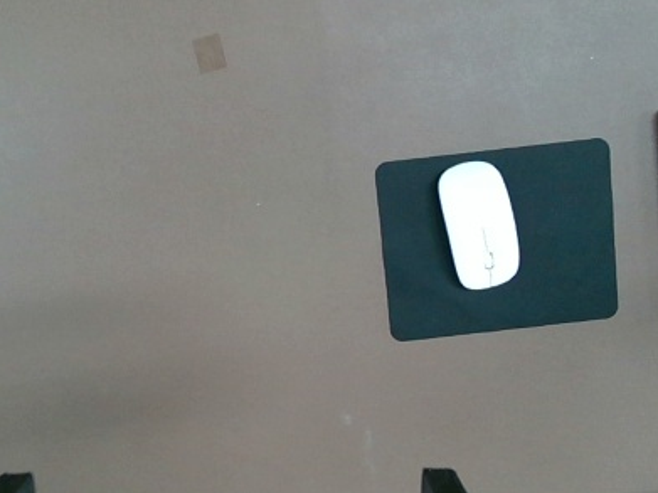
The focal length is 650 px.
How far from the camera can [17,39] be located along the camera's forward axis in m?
0.54

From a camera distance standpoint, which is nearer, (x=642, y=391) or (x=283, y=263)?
(x=283, y=263)

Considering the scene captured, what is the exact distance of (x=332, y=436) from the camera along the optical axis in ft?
2.00

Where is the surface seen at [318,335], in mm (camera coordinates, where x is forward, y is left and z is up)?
(594, 10, -81)

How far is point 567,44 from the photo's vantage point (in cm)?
57.6

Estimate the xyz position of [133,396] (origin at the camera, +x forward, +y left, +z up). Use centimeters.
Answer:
(58.8, 18.0, -13.8)

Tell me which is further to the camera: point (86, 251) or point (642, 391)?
point (642, 391)

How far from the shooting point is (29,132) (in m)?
0.55

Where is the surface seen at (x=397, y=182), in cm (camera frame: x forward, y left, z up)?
(58.1, -5.9, 5.6)

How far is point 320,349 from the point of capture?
59.6 centimetres

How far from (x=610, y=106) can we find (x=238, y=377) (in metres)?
0.41

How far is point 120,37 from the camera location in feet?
1.78

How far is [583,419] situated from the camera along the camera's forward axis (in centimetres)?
62.6

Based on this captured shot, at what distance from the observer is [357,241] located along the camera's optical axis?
585 millimetres

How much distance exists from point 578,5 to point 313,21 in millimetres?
227

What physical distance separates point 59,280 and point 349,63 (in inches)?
12.60

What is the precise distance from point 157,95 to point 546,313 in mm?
398

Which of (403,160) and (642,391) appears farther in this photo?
(642,391)

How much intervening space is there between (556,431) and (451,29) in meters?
0.38

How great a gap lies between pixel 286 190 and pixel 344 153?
5.9cm

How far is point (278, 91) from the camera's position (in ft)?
1.84
